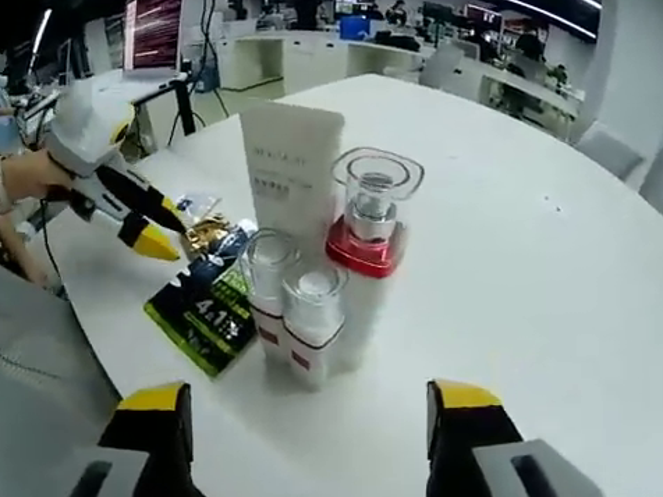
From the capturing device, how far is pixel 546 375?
0.21 m

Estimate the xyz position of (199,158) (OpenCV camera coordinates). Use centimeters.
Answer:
(-22.9, -16.1, 46.4)

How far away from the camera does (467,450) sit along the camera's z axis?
0.06 metres

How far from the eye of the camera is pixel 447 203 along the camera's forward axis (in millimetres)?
391

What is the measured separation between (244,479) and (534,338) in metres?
0.29

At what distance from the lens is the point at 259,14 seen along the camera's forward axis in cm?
337.3

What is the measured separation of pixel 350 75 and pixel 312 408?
267.1 cm

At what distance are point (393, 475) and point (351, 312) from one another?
130 mm

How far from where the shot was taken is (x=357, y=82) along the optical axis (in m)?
0.88

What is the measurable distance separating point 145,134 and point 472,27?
453.7 centimetres

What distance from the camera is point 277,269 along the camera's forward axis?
14.3 cm

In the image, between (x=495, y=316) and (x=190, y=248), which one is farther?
(x=190, y=248)

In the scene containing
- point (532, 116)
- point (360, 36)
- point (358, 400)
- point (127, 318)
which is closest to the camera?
point (358, 400)

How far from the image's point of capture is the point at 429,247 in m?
0.33

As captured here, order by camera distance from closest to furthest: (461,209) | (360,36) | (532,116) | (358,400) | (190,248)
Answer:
(358,400)
(190,248)
(461,209)
(360,36)
(532,116)

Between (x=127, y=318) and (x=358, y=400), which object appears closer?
(x=358, y=400)

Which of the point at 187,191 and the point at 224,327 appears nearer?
the point at 224,327

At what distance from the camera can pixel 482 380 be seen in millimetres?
214

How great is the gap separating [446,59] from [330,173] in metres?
2.08

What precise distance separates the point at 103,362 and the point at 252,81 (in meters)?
3.77

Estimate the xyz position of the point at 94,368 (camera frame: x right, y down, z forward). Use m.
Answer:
(-0.227, 0.115, 0.198)

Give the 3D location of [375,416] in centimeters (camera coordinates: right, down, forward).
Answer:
(3.5, 12.6, 19.5)

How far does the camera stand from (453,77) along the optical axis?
5.662ft
